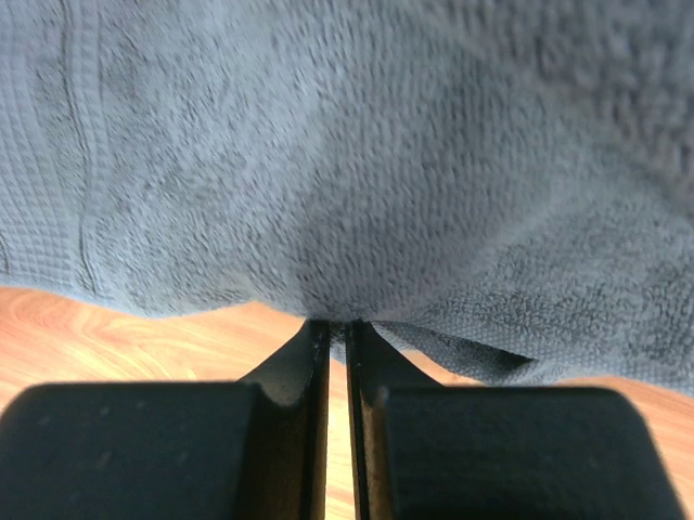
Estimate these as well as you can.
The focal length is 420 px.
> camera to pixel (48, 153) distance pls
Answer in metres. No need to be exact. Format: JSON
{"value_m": 0.13}
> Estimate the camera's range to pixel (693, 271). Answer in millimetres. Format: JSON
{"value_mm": 110}
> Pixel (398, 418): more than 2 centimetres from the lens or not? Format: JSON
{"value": true}
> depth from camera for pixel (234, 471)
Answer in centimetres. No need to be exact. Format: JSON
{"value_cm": 3}
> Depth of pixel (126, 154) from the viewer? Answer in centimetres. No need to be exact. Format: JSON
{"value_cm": 13}
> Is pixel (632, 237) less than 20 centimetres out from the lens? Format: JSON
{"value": true}
